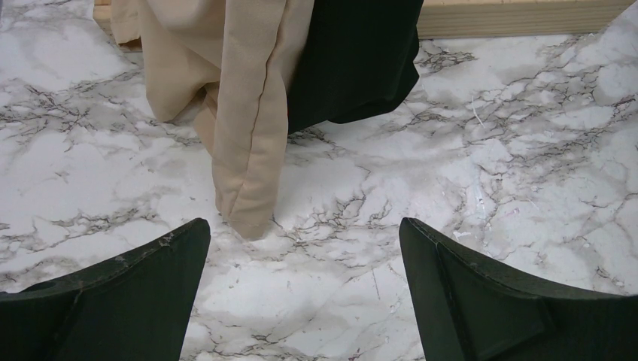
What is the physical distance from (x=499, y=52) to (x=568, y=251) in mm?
236

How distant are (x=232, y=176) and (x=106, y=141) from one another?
0.609 feet

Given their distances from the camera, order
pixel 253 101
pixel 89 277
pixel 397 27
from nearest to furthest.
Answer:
1. pixel 89 277
2. pixel 253 101
3. pixel 397 27

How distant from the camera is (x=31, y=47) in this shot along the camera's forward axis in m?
0.367

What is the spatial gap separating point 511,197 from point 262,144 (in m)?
0.272

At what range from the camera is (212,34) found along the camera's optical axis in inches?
9.04

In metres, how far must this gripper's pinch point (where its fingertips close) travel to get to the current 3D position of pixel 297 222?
0.179

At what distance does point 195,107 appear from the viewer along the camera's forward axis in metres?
0.352

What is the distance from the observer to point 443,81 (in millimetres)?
372

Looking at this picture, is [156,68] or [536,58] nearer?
[156,68]

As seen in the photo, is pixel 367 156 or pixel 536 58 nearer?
pixel 367 156

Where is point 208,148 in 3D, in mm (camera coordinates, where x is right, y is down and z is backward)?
(-119, -38, -341)

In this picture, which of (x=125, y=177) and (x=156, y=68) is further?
(x=125, y=177)

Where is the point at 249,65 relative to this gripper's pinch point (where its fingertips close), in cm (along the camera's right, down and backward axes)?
(-2.8, -7.7, -1.0)

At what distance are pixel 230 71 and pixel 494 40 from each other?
357mm

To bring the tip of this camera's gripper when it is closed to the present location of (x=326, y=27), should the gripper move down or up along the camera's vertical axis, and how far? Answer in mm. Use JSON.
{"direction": "up", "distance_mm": 114}

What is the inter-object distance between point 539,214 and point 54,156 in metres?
0.509

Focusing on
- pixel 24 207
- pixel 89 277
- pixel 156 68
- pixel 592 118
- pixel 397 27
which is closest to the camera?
pixel 89 277

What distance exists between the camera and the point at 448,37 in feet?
1.257

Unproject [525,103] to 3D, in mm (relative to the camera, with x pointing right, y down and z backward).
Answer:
(232, -92, -368)

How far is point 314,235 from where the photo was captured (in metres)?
0.324

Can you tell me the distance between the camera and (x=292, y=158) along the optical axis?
13.51 inches

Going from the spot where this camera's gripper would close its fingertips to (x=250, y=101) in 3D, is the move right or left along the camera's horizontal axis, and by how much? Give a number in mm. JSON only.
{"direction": "left", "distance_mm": 32}

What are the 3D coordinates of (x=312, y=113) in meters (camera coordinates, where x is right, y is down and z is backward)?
(-0.008, -0.061, -0.283)

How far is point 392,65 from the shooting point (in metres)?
0.258

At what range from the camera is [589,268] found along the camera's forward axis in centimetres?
32.4

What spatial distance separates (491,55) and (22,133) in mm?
529
